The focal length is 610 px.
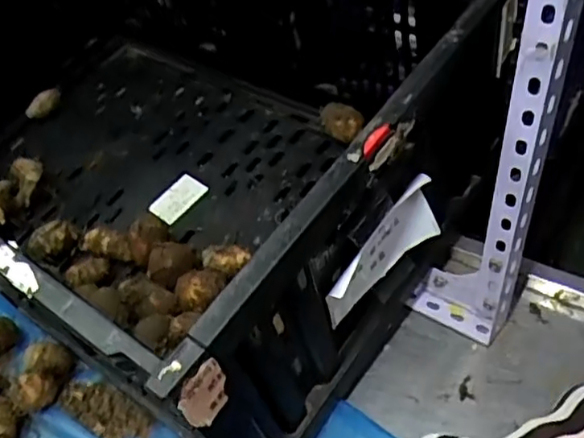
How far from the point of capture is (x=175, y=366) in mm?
313

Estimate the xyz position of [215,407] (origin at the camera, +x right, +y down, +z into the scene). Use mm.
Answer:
(-43, 107, 346)

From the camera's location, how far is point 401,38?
1.826ft

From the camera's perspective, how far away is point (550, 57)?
1.176 feet

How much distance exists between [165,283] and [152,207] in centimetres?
12.5

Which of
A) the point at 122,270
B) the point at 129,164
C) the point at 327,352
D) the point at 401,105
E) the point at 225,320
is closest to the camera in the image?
the point at 225,320

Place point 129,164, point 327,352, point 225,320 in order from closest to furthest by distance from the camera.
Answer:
point 225,320, point 327,352, point 129,164

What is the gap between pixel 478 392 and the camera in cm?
51.8

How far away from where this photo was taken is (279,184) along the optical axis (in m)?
0.658

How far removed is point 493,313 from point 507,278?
0.195 feet

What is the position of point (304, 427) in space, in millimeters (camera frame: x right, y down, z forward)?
(10, 164, 485)

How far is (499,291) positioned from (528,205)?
0.380 feet

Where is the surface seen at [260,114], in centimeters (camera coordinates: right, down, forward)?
(-3.9, -12.7, 74.8)

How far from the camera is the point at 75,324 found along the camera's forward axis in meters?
0.343

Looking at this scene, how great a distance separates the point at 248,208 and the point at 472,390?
0.926 feet

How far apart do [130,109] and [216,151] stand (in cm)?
15.0

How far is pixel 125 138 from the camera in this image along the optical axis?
0.741m

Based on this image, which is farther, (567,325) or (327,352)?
(567,325)

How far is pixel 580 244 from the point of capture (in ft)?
5.153

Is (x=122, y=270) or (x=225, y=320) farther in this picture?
(x=122, y=270)

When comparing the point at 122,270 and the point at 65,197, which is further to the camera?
the point at 65,197

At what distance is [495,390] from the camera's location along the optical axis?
0.518 metres

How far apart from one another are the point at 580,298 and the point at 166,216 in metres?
0.423
